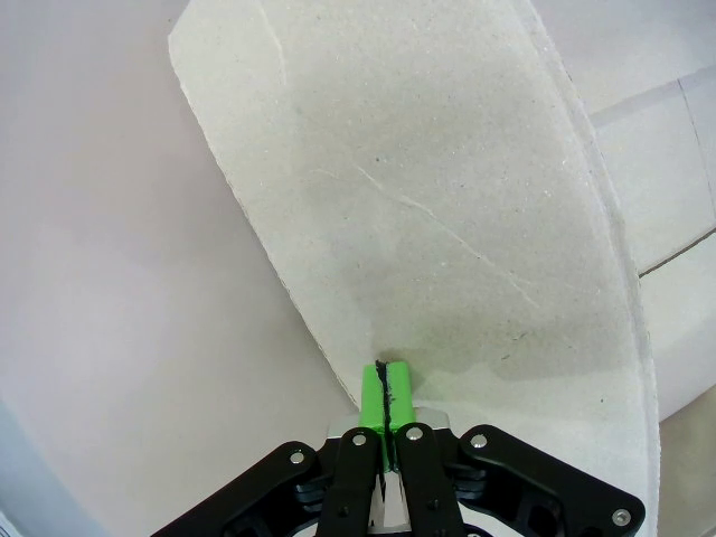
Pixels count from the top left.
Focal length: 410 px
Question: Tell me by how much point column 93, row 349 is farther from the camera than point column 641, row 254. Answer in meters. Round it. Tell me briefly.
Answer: Something like 0.05 metres.

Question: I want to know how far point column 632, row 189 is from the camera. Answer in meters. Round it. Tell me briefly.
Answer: Close to 0.18 metres.

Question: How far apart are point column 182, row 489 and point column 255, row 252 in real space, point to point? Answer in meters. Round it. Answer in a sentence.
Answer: That's roughly 0.21 metres.

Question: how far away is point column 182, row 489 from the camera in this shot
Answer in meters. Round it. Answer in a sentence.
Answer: Point column 182, row 489 sits about 0.27 metres away.

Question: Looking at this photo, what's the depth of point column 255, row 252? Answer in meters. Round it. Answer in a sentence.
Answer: It's roughly 0.21 metres from the lens.

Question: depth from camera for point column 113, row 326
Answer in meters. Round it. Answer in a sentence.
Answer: I'd say 0.23 metres.

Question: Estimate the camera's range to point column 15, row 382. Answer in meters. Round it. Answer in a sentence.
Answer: It's about 0.26 metres away.

